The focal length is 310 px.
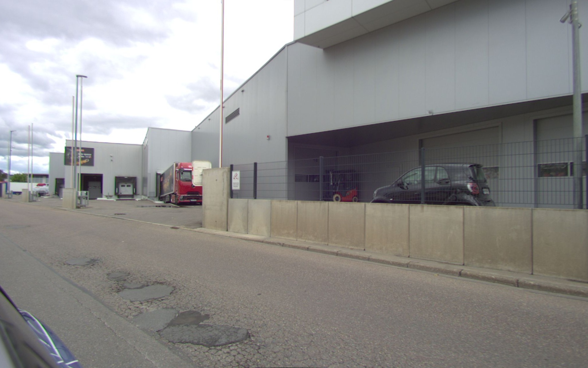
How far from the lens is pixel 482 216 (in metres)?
5.37

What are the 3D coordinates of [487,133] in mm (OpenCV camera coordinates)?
(8756, -2133, 13506)

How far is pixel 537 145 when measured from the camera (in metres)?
11.8

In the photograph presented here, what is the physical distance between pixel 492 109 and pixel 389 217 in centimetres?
1018

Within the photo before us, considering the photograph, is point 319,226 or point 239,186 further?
point 239,186

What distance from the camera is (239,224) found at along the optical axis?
9.68 meters

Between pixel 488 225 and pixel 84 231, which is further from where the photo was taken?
pixel 84 231

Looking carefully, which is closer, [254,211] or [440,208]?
[440,208]

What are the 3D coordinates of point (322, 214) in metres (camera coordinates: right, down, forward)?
(0.82, 0.76, 7.63)

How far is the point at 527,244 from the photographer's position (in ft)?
16.2

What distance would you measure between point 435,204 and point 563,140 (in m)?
9.10

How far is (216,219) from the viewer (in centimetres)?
1044

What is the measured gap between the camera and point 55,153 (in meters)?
68.2

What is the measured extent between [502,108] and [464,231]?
9.83 metres

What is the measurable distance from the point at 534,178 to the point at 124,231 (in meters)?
15.0

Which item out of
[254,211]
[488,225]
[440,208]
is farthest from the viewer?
[254,211]

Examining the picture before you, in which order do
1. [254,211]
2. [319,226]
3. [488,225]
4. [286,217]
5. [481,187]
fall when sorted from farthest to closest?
[254,211]
[286,217]
[319,226]
[481,187]
[488,225]

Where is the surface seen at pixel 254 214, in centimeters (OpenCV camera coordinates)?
(-104, 94, 921)

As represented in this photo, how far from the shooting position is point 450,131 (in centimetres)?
1478

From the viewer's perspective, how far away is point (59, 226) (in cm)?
1127

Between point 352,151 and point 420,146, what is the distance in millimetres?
5536

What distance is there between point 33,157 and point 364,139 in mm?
35275

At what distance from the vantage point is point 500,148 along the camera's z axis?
13057 millimetres
